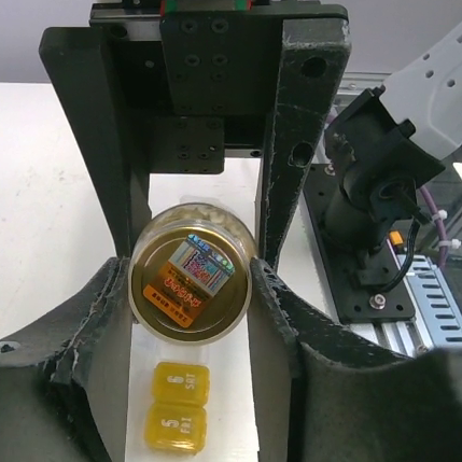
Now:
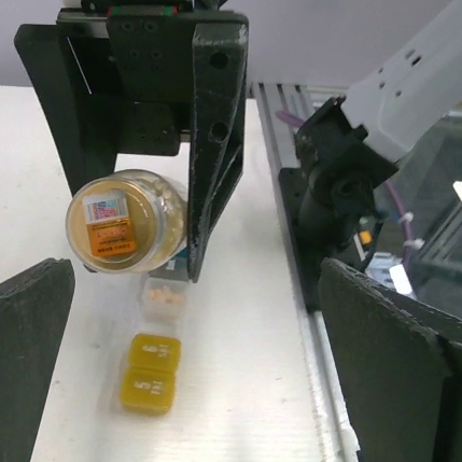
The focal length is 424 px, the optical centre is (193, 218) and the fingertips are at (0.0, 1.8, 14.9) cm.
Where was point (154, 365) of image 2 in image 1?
[181, 399]
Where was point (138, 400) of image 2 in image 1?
[165, 440]
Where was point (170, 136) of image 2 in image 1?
[218, 153]
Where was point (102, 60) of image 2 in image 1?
[139, 66]
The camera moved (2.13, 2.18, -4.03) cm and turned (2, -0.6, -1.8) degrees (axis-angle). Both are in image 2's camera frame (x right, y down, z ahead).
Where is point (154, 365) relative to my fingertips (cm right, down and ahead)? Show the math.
Same point in image 1: (181, 399)
Lens distortion: small
With the camera's turn undone = (181, 399) rotated by (-2, 0.6, 1.8) degrees = (179, 416)
Shift in y = 416 - 365 = 51 px
Pixels from centre = 416 - 218 = 198 px
Depth = (focal length · move down - pixels from centre · move ahead) / shift = (424 · 2.18 - 198 · (-4.03)) / 51 = (924.32 - (-797.94)) / 51 = 1722.26 / 51 = 33.8 cm
Right of the camera = (x - centre x) · depth / focal length = (154 - 193) · 33.8 / 424 = -3.1 cm
Down from the camera = (y - centre y) · depth / focal length = (365 - 218) · 33.8 / 424 = 11.7 cm
From the fingertips = (right, down, depth) - fingertips = (-3.1, 11.7, 33.8) - (0.0, 1.8, 14.9) = (-3.1, 9.9, 18.9) cm
If I closed now, would that point be between the fingertips? no
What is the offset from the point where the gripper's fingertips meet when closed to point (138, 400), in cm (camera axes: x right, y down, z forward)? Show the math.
Same point in image 1: (165, 440)
Lens distortion: small
With the camera's turn undone = (165, 440) rotated by (-2, 0.6, 1.8) degrees = (162, 458)
Shift in y = 458 - 400 = 58 px
Pixels from centre = 458 - 218 = 240 px
Depth = (focal length · move down - pixels from centre · move ahead) / shift = (424 · 2.18 - 240 · (-4.03)) / 58 = (924.32 - (-967.2)) / 58 = 1891.52 / 58 = 32.6 cm
Right of the camera = (x - centre x) · depth / focal length = (138 - 193) · 32.6 / 424 = -4.2 cm
Down from the camera = (y - centre y) · depth / focal length = (400 - 218) · 32.6 / 424 = 14.0 cm
From the fingertips = (right, down, depth) - fingertips = (-4.2, 14.0, 32.6) - (0.0, 1.8, 14.9) = (-4.2, 12.2, 17.7) cm
If I closed now, would that point be between the fingertips? no
